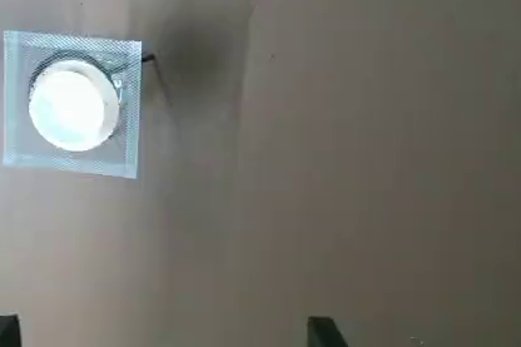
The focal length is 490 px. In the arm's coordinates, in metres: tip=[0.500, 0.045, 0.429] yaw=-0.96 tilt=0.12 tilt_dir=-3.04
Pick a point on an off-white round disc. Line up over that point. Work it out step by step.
Off-white round disc: pixel (74, 109)
Going straight down, the gripper lands at: (209, 119)
Error right in the picture ≈ -0.113 m
Error up in the picture ≈ 0.033 m
Picture right, in the arm's axes = (cos(yaw), sin(yaw)) = (cos(-0.96), sin(-0.96)) = (0.574, -0.819)
Picture up, in the arm's axes = (-sin(yaw), cos(yaw)) = (0.819, 0.574)
Move = error right × picture right + error up × picture up = -0.113 × (0.574, -0.819) + 0.033 × (0.819, 0.574) = (-0.038, 0.111) m
Goal = tip + move = (0.500, 0.045) + (-0.038, 0.111) = (0.462, 0.156) m
Distance to move = √((-0.038)² + 0.111²) = 0.117 m
Lined up to begin with (within 0.02 m)? 0.117 ≥ 0.02, so no
